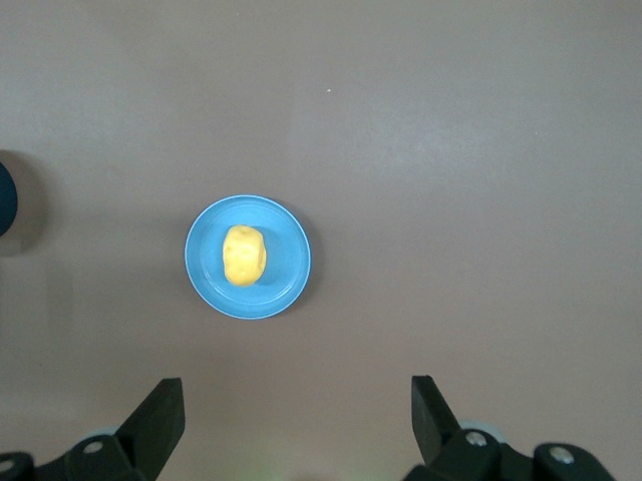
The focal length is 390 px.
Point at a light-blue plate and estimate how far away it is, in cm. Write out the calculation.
Pixel: (279, 286)
Opposite edges: (185, 257), (310, 257)
Span in the image = 310 - 185 = 125 px
Real span ~ 20.0 cm
Distance = focal length * real span / span in the image = 390 * 20.0 / 125 = 62.4 cm
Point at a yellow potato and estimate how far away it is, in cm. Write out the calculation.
Pixel: (244, 248)
Opposite edges: (244, 225), (244, 286)
Span in the image = 286 - 225 = 61 px
Real span ~ 9.0 cm
Distance = focal length * real span / span in the image = 390 * 9.0 / 61 = 57.5 cm
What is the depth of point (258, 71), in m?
0.578
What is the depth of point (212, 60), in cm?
57.9
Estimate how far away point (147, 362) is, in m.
0.669
